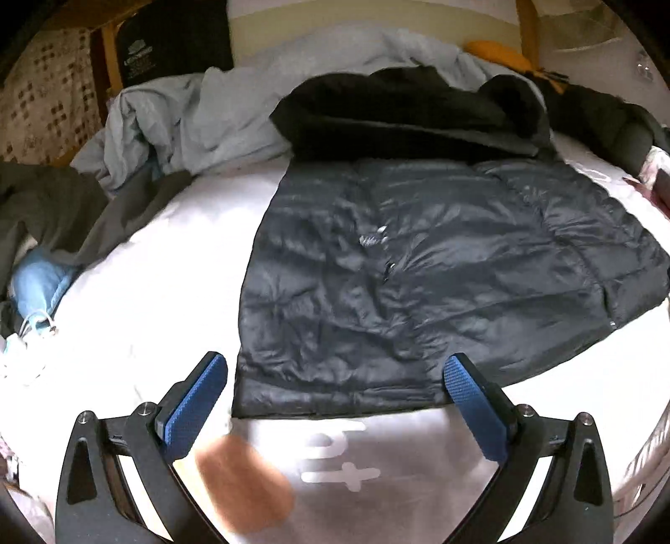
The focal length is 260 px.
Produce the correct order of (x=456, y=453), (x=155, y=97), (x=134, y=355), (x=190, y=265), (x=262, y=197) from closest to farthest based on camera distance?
(x=456, y=453)
(x=134, y=355)
(x=190, y=265)
(x=262, y=197)
(x=155, y=97)

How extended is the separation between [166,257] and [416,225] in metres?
0.262

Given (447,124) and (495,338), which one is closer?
(495,338)

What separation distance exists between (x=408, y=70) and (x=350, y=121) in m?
0.180

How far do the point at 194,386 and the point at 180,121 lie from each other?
2.255 ft

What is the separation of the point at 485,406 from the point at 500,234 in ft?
0.518

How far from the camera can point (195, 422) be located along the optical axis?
73mm

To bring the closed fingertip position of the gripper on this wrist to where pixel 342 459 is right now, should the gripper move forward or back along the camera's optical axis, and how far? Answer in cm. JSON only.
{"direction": "back", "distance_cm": 3.2}

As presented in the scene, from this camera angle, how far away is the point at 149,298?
20.1cm

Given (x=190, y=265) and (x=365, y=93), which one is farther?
(x=365, y=93)

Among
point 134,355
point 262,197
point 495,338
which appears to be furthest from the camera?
point 262,197

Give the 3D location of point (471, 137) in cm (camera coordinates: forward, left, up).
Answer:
(30.0, -20.7, 21.2)

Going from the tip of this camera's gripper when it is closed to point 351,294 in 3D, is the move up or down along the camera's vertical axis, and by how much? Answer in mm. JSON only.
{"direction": "up", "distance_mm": 26}

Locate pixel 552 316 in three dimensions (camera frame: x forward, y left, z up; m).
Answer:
(0.113, -0.134, -0.023)

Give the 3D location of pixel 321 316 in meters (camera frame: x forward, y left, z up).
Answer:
(0.140, 0.007, -0.021)

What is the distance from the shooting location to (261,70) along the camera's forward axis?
0.479m

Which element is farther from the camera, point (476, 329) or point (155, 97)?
point (155, 97)

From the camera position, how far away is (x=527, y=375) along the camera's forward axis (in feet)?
0.317

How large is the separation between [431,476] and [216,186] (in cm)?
45.2

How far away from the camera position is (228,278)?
207 mm

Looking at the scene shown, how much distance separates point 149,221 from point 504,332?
0.470 m

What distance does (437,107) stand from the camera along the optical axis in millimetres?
356

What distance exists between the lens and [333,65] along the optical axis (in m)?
0.458

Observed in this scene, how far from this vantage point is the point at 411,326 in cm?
13.4

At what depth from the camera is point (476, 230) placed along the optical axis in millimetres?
180

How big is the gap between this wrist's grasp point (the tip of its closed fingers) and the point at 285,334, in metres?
0.026

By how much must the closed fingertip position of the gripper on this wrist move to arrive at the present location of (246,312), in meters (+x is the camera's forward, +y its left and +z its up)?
(0.006, 0.048, 0.016)
